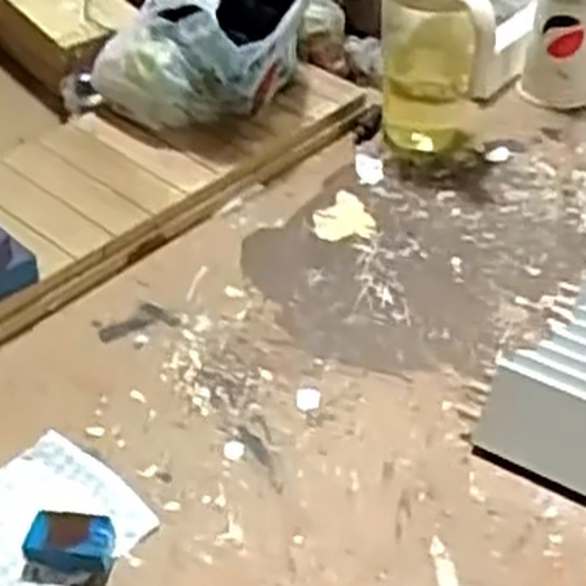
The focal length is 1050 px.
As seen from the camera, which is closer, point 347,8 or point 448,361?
point 448,361

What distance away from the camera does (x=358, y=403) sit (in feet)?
2.74

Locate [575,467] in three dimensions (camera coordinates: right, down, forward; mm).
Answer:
(200, 123, 736)

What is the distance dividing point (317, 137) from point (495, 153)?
0.634 ft

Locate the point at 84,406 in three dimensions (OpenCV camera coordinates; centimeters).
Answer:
(-16.9, 9.2, 84.6)

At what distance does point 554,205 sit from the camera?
1062mm

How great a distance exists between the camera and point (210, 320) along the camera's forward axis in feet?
3.04

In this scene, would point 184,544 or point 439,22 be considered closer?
point 184,544

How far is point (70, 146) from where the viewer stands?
3.604 ft

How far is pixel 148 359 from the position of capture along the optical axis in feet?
2.90

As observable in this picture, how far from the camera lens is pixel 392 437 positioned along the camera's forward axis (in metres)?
0.80

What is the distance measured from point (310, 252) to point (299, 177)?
0.13 meters

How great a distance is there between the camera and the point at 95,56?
118.3 cm

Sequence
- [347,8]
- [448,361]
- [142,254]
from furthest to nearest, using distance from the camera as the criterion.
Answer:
[347,8], [142,254], [448,361]

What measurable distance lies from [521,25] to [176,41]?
44.1 centimetres

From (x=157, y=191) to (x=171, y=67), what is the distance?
0.14m

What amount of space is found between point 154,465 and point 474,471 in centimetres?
24.0

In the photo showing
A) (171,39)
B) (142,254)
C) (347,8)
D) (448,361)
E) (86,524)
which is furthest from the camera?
(347,8)

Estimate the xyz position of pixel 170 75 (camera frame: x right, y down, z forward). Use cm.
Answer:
(-12.6, -22.1, 109.6)

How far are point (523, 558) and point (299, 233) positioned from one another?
1.383ft

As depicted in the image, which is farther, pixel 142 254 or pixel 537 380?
pixel 142 254

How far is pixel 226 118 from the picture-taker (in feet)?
3.61

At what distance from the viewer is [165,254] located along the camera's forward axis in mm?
991
